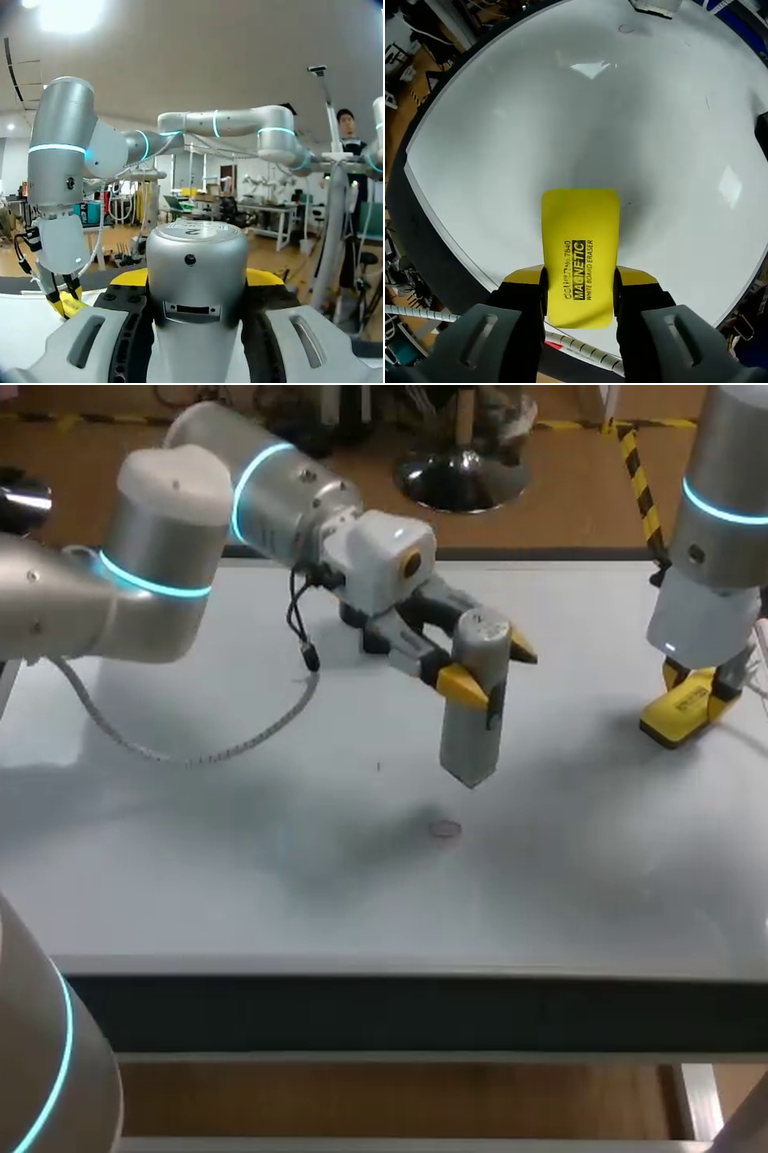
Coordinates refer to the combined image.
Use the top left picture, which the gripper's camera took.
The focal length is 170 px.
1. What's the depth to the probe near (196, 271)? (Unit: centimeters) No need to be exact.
6 cm
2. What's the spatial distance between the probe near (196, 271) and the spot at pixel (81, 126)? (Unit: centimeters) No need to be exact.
24 cm
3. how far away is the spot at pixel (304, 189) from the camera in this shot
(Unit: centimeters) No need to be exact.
376 cm
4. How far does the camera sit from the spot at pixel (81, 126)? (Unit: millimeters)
194 mm
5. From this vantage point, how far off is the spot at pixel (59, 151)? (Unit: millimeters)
168 mm
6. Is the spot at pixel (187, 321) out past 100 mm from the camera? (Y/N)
N
